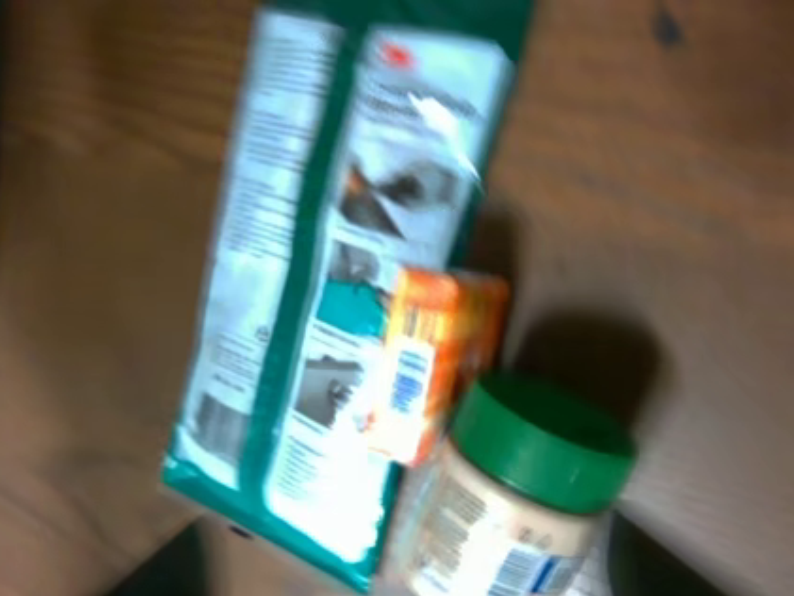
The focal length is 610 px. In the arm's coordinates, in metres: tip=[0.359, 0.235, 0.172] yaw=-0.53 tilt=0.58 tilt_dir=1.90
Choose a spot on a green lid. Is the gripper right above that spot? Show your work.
Green lid: at (538, 440)
Going straight down, the gripper lands at: (558, 418)
Gap right in the image ~ -0.005 m
Gap up in the image ~ -0.006 m
Image right, in the arm's axes = (cos(yaw), sin(yaw)) = (cos(-0.53), sin(-0.53)) = (0.863, -0.506)
Image up, in the arm's axes = (-sin(yaw), cos(yaw)) = (0.506, 0.863)
Move = gap right * image right + gap up * image up = -0.005 * (0.863, -0.506) + (-0.006) * (0.506, 0.863) = (-0.007, -0.003) m
Target = tip + move = (0.359, 0.235) + (-0.007, -0.003) = (0.352, 0.232) m
Distance to move = sqrt((-0.007)**2 + (-0.003)**2) = 0.008 m
Lined up (within 0.02 m)? 0.008 < 0.02, so yes
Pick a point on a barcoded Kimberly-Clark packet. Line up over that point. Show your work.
Barcoded Kimberly-Clark packet: at (380, 76)
Going straight down, the gripper lands at: (558, 418)
Gap right in the image ~ -0.087 m
Gap up in the image ~ 0.137 m
Image right, in the arm's axes = (cos(yaw), sin(yaw)) = (cos(-0.53), sin(-0.53)) = (0.863, -0.506)
Image up, in the arm's axes = (-sin(yaw), cos(yaw)) = (0.506, 0.863)
Move = gap right * image right + gap up * image up = -0.087 * (0.863, -0.506) + 0.137 * (0.506, 0.863) = (-0.006, 0.162) m
Target = tip + move = (0.359, 0.235) + (-0.006, 0.162) = (0.353, 0.397) m
Distance to move = sqrt((-0.006)**2 + 0.162**2) = 0.162 m
Already lined up (within 0.02 m)? 0.162 >= 0.02, so no
